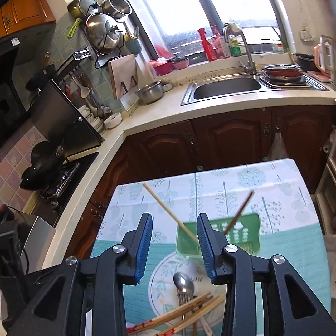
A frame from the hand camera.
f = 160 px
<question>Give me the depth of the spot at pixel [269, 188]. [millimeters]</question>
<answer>423 millimeters</answer>
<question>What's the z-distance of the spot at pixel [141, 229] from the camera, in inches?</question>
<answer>4.0 inches</answer>
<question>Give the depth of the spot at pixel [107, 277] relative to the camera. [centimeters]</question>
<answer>6.2 centimeters</answer>
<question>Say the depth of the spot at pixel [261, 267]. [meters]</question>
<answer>0.060 meters</answer>
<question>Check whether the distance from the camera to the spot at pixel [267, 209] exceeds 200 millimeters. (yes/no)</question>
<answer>Yes</answer>
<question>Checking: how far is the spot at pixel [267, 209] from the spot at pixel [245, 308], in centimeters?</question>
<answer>42.1 centimeters</answer>
